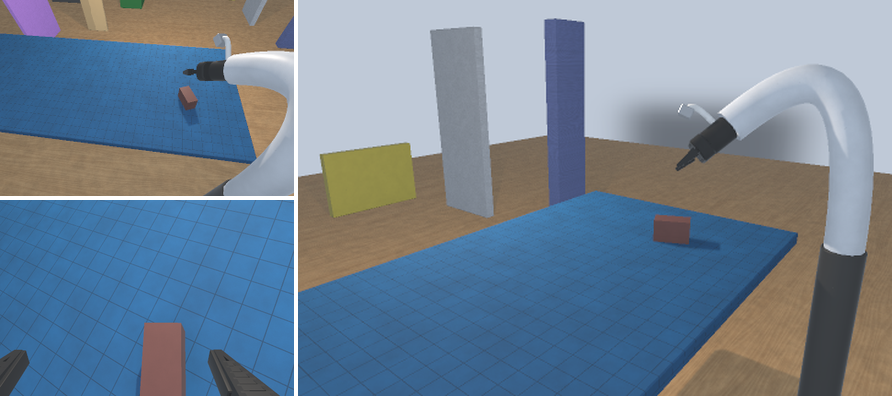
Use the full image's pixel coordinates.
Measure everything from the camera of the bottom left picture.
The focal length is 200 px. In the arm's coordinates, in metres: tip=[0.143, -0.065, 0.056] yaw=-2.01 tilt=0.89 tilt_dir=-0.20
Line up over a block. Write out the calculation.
Block: at (163, 363)
Spot straight below the gripper: (161, 364)
Gap right in the image ≈ 0.002 m
Gap up in the image ≈ 0.001 m
Image right, in the arm's axes = (cos(yaw), sin(yaw)) = (cos(-2.01), sin(-2.01)) = (-0.425, -0.905)
Image up, in the arm's axes = (-sin(yaw), cos(yaw)) = (0.905, -0.425)
Move = gap right · image right + gap up · image up = 0.002 · (-0.425, -0.905) + 0.001 · (0.905, -0.425) = (0.000, -0.002) m
Target = tip + move = (0.143, -0.065) + (0.000, -0.002) = (0.143, -0.067) m
Distance to move = √(0.000² + (-0.002)²) = 0.002 m
Lined up to begin with (within 0.02 m)? 0.002 < 0.02, so yes
